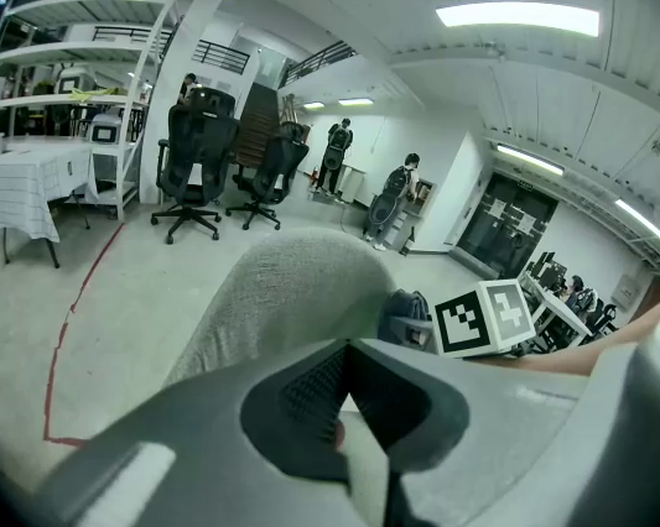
Q1. Where in the image can you see any cloth?
A1. (408, 311)

Q2. Give a pixel on any backrest, and its distance along the optical axis in millimeters.
A2. (282, 288), 272mm

Q3. Any marker cube in view? Yes or no?
A3. yes

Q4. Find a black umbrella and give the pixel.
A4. black umbrella not found

